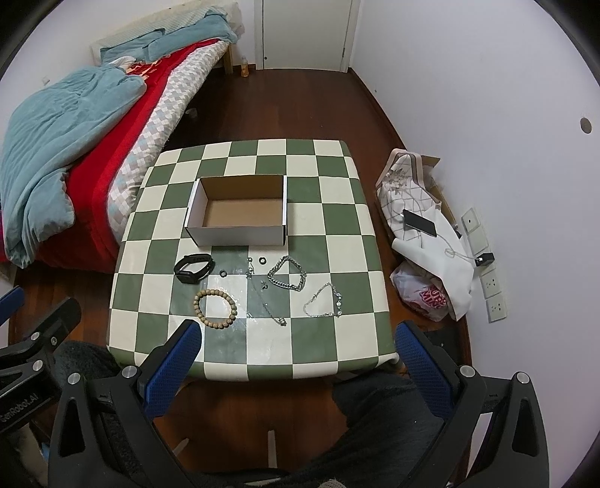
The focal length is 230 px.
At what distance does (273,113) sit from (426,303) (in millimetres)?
1470

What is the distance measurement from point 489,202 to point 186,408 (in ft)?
4.440

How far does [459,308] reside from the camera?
656 millimetres

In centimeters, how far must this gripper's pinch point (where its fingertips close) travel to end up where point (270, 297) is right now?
28.3

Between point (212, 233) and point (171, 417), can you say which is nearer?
point (212, 233)

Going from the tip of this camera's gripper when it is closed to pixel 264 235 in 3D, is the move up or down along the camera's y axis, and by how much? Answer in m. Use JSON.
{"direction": "up", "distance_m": 0.072}

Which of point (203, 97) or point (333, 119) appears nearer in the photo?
point (333, 119)

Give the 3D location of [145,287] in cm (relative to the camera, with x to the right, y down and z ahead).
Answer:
(-30.9, 6.5, 39.2)

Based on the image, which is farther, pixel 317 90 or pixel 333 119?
pixel 317 90

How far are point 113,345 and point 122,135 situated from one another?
26.24 inches

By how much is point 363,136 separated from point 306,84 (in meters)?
0.859

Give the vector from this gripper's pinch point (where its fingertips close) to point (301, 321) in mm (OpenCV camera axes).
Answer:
(4, 78, 260)

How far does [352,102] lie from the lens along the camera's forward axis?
1.534 metres

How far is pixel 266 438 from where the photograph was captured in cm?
62.7

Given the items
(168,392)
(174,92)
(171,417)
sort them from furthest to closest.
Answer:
(174,92) > (171,417) > (168,392)

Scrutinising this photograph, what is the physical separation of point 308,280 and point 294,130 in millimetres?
1206

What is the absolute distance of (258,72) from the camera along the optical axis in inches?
68.71

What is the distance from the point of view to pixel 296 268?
430mm

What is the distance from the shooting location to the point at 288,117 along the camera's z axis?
1.359 m

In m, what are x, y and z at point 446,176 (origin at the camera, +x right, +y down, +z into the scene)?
(0.678, -0.358, 0.858)

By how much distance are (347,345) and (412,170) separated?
31.43 inches

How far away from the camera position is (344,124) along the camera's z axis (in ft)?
4.485

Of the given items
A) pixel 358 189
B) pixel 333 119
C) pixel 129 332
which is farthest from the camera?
pixel 333 119

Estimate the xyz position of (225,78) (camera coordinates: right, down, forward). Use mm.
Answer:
(-705, -1705, 1672)

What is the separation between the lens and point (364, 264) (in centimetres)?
44.2

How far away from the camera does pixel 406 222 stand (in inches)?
30.48

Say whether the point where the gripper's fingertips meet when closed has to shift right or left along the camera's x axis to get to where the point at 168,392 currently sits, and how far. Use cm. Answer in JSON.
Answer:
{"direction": "left", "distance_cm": 5.2}
